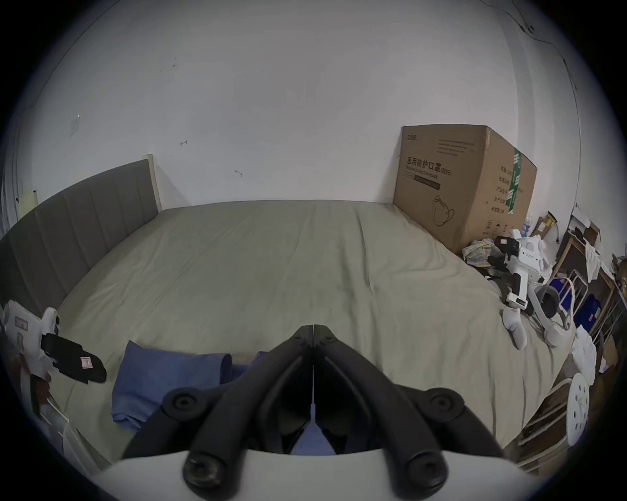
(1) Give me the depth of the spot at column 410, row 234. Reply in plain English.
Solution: It's about 26.7 in away.
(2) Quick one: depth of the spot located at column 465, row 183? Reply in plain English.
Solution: 19.5 in.
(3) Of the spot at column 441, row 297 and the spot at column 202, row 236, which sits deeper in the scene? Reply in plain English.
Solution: That would be the spot at column 202, row 236.
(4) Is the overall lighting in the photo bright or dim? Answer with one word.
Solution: Dim
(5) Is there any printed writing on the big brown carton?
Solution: Yes, there is printed writing.
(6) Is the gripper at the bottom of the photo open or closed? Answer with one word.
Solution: Closed
